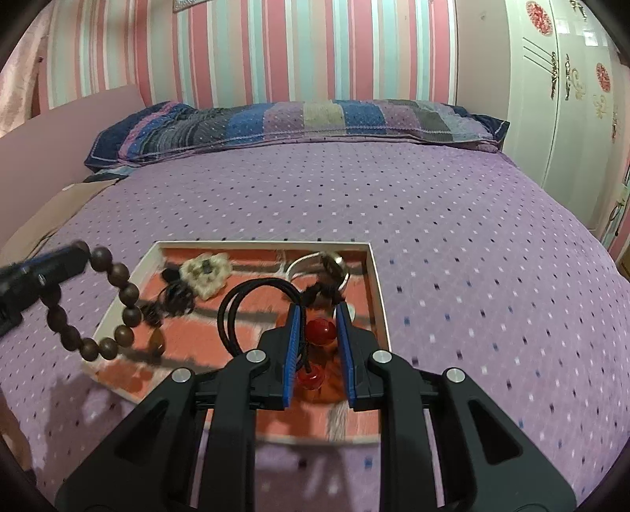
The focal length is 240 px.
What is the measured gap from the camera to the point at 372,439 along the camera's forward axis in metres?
0.133

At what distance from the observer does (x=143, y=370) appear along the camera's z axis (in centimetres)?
19.9

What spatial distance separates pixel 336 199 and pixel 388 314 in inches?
11.08

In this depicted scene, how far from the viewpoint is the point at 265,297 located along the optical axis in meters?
0.290

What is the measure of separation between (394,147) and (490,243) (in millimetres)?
599

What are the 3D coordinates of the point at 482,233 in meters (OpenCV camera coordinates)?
(0.312, -0.031, 0.373)

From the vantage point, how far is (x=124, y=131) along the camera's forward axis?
958mm

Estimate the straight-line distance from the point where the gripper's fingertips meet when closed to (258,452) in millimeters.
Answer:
140

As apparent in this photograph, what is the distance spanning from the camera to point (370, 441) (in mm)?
133

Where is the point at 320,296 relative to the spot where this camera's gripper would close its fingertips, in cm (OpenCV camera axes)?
(0.5, 1.2, 12.3)

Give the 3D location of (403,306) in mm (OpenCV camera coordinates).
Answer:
(105, 66, 272)

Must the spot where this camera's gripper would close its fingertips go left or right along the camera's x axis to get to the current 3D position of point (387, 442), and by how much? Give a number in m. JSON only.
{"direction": "right", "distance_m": 0.016}

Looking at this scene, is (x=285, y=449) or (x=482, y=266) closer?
(x=285, y=449)

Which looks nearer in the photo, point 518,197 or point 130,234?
point 130,234

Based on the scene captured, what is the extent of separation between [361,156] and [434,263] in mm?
513

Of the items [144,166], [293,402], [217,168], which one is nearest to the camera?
[293,402]

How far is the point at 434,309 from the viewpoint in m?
0.262

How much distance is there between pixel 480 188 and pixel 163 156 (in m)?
1.235

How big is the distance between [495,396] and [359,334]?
0.699 feet

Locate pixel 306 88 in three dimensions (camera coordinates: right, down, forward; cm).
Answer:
(-5.0, -102.0, 129.2)

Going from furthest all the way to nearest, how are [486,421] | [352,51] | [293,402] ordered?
[352,51] → [293,402] → [486,421]

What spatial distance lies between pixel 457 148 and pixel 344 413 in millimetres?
1086

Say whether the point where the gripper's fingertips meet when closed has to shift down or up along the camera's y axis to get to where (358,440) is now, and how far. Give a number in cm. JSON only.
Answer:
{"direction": "down", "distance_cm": 10.0}

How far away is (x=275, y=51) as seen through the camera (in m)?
1.129

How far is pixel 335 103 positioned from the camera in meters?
0.967

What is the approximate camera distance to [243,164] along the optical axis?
0.727 m

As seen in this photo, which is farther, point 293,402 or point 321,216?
point 321,216
